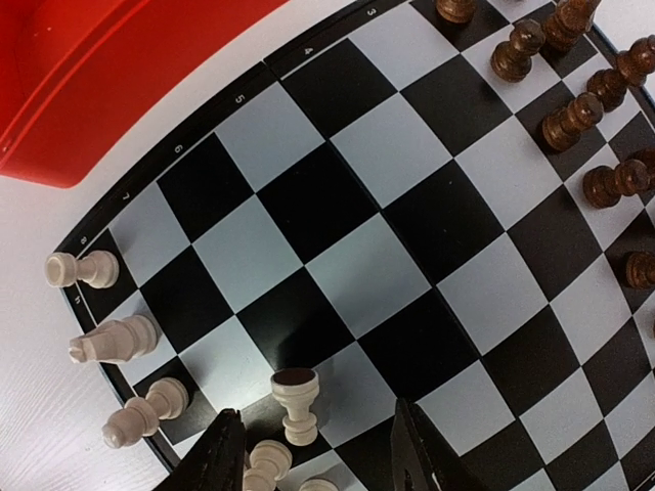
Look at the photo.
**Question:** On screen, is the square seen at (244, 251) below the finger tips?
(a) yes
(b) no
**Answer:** b

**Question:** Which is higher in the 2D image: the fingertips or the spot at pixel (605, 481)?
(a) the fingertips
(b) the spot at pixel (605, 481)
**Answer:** a

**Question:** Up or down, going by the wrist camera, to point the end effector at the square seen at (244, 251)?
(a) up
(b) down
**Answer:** a

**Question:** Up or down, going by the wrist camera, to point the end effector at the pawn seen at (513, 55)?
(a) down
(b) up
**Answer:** b

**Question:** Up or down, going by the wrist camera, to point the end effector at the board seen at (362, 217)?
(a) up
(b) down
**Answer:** a

